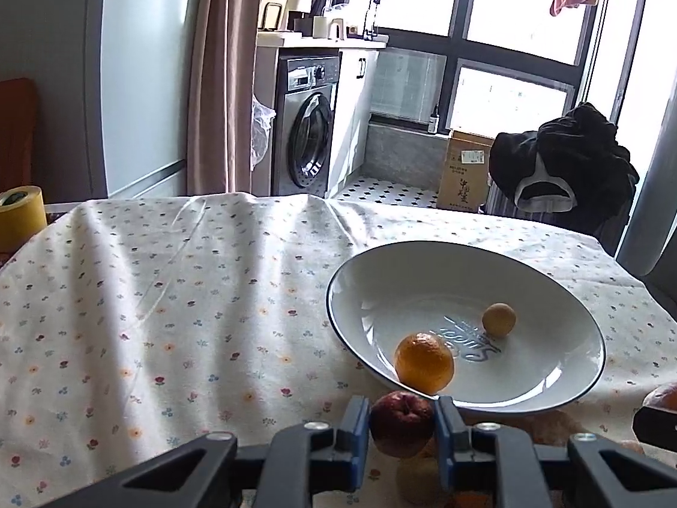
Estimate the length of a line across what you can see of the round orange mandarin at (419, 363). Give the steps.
Actual size ≈ 3.9 cm
Endpoints: (392, 363), (454, 363)
Size in pixels = 454 − 392 = 62 px
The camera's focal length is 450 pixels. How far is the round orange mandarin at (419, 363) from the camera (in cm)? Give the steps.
Distance = focal length × actual size / size in pixels = 450 × 3.9 / 62 = 28.3 cm
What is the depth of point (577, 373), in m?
0.294
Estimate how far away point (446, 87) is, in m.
2.651
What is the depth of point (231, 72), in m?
1.078
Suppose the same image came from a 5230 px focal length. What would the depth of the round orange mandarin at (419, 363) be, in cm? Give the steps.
Distance = focal length × actual size / size in pixels = 5230 × 3.9 / 62 = 329.0 cm
